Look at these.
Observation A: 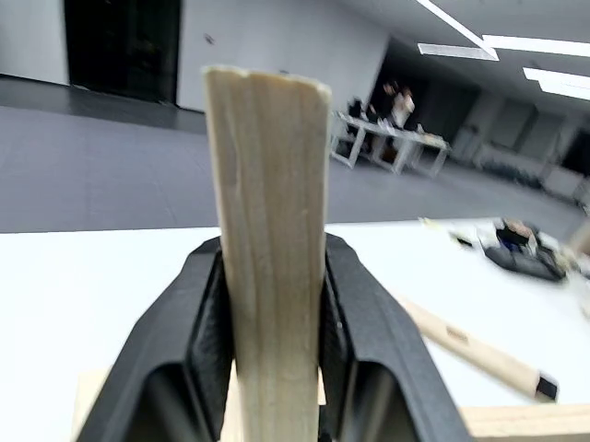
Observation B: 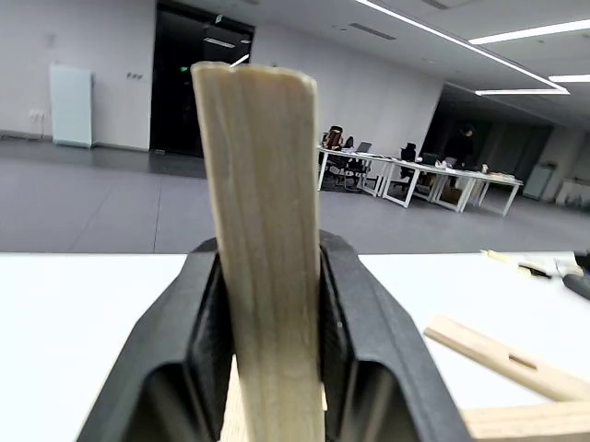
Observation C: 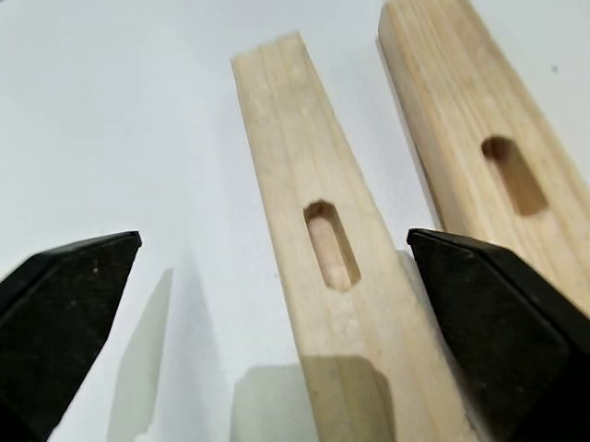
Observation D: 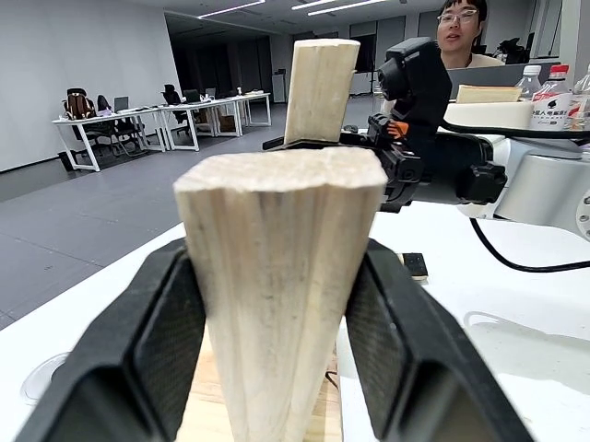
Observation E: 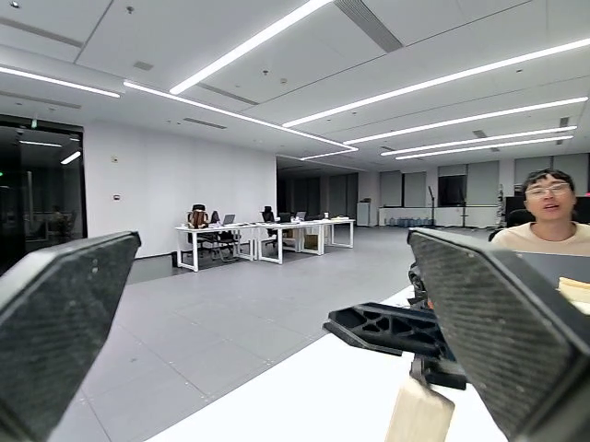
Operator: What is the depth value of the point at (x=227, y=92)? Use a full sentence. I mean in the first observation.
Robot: The image puts the point at (x=227, y=92) at a depth of 2.2 in.
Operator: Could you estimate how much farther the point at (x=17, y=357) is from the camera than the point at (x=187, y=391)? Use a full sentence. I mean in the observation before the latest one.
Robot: The difference in camera distance, the point at (x=17, y=357) minus the point at (x=187, y=391), is 9.2 in.
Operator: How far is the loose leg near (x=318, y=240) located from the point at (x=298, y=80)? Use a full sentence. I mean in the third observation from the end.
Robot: The actual distance between the loose leg near (x=318, y=240) and the point at (x=298, y=80) is close to 3.0 in.
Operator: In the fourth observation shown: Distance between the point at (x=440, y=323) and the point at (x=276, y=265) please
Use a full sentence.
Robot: The point at (x=440, y=323) and the point at (x=276, y=265) sit about 1.5 in from each other.
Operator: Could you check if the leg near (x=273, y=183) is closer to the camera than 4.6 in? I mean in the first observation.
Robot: yes
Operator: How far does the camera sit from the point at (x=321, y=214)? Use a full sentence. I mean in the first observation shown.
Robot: From where the picture was taken, the point at (x=321, y=214) is about 2.6 in away.
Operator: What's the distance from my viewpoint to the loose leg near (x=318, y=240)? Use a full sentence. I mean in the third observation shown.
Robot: The loose leg near (x=318, y=240) has a depth from the camera of 4.0 in.
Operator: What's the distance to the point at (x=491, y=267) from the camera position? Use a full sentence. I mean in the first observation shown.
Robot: Along the camera's viewing axis, the point at (x=491, y=267) is 25.0 in out.
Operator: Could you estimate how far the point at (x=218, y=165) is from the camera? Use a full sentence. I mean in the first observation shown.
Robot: By my estimate, the point at (x=218, y=165) is 2.4 in from the camera.
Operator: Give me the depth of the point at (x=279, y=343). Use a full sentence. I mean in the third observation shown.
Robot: Seen from the camera, the point at (x=279, y=343) lies at a depth of 4.1 in.
